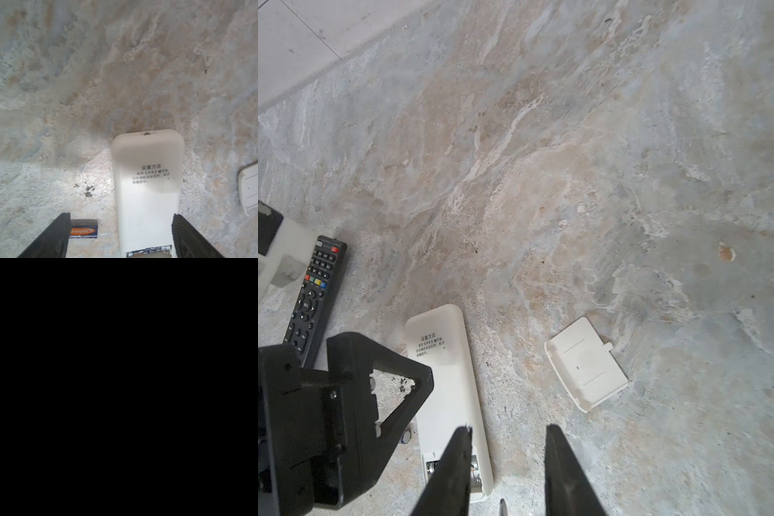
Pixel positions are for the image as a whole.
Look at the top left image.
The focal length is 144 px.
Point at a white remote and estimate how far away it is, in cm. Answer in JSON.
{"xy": [145, 196], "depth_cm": 11.6}
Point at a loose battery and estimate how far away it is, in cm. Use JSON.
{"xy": [84, 230], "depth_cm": 13.3}
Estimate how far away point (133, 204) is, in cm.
11.7
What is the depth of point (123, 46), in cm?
9.7
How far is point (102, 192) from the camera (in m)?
0.13
